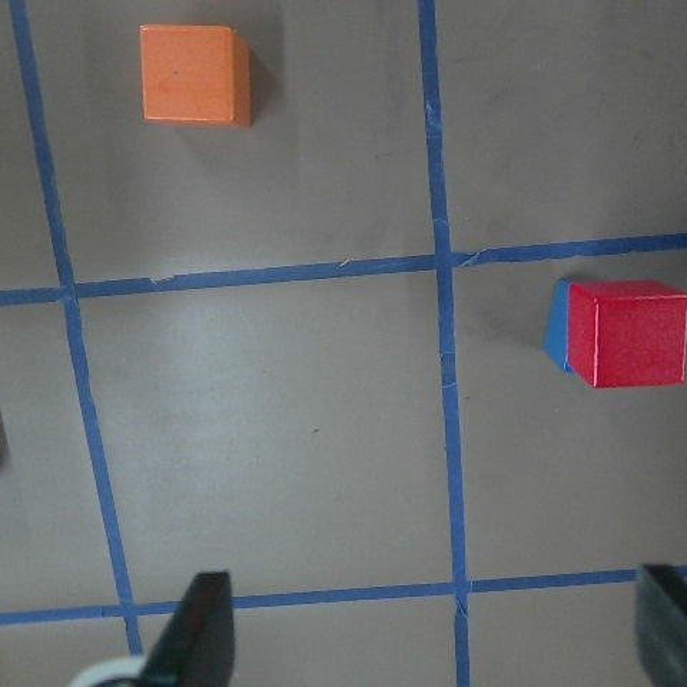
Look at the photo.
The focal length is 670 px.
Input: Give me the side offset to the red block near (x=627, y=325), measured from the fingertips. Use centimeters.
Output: That's 11.4 centimeters to the right.
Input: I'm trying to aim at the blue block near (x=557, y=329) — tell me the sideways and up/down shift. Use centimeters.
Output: Jog 9.8 centimeters to the right and 3.8 centimeters up.
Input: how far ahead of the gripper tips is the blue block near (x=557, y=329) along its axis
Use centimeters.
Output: Still 26.2 centimeters.
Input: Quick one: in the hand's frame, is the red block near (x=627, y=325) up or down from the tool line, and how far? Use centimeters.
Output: The TCP, moving up or down in the tool frame to center on the red block near (x=627, y=325), needs to go 4.7 centimeters up.
